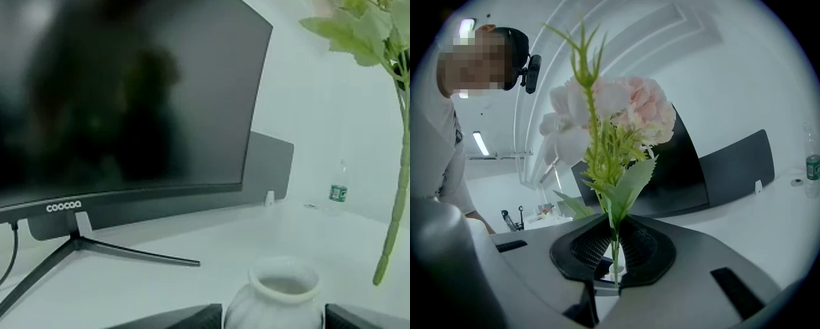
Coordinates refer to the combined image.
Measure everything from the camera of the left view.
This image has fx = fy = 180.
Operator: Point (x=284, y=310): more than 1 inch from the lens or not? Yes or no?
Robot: Yes
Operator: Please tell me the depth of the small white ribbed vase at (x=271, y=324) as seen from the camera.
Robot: 2.0 inches.
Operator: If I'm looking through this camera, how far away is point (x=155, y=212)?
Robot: The camera is 17.0 inches from point (x=155, y=212).
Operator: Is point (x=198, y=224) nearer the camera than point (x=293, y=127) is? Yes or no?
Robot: Yes
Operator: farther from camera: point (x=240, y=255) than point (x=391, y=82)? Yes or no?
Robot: No
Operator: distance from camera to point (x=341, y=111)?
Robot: Close to 31.0 inches.
